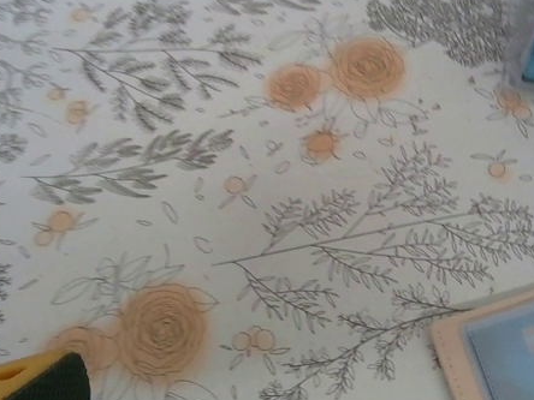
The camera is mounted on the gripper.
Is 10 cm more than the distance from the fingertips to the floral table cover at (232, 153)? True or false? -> false
